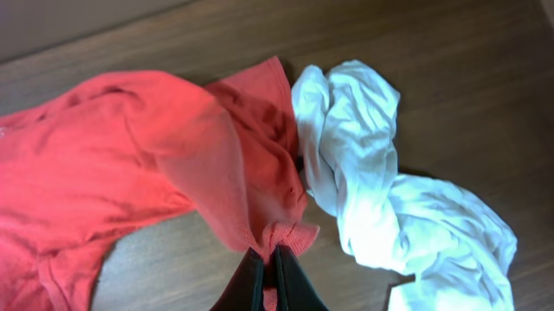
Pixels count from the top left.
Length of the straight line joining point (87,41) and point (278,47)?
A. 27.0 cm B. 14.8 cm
A
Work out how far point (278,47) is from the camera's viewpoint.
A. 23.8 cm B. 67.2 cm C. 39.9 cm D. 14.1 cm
C
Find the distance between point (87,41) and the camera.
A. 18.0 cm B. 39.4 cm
B
